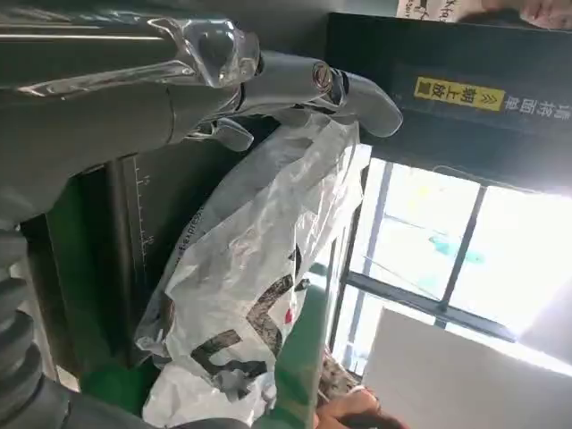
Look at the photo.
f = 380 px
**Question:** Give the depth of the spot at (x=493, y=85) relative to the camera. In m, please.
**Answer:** About 0.403 m

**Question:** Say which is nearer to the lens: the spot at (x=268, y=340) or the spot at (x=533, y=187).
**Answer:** The spot at (x=268, y=340)

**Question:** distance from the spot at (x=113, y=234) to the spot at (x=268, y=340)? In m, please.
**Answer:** About 0.153 m

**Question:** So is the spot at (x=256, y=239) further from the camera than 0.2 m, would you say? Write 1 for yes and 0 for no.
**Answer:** 1

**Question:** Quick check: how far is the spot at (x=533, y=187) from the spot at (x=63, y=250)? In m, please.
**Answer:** About 0.459 m

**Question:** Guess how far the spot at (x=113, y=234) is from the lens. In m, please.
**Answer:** About 0.276 m

